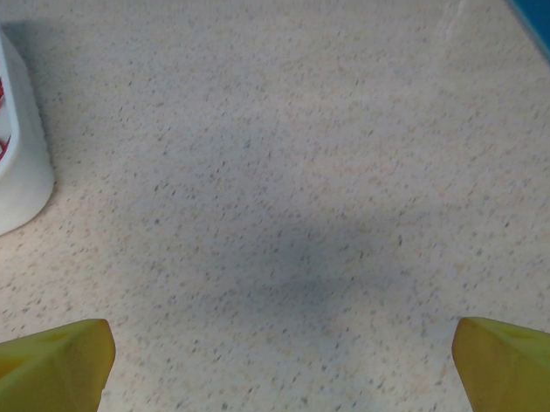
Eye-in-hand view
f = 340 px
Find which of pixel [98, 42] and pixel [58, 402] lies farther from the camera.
Pixel [98, 42].
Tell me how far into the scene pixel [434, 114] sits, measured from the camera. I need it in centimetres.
Around 31.8 cm.
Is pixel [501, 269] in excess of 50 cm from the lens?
No.
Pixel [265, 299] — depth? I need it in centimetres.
Around 24.2 cm.
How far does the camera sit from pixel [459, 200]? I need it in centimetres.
Around 27.5 cm.
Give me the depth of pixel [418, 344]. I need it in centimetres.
Around 22.5 cm.
